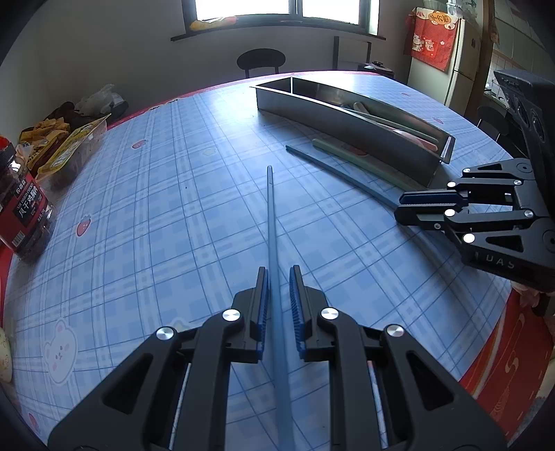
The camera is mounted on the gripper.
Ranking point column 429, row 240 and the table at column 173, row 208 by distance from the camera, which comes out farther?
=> the table at column 173, row 208
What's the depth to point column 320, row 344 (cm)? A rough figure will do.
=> about 6 centimeters
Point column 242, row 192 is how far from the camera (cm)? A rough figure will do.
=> about 18 centimeters
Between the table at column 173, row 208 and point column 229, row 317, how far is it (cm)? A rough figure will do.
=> about 13 centimeters
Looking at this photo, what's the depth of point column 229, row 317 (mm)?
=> about 76 millimeters
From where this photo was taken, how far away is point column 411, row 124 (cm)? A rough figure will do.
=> about 22 centimeters
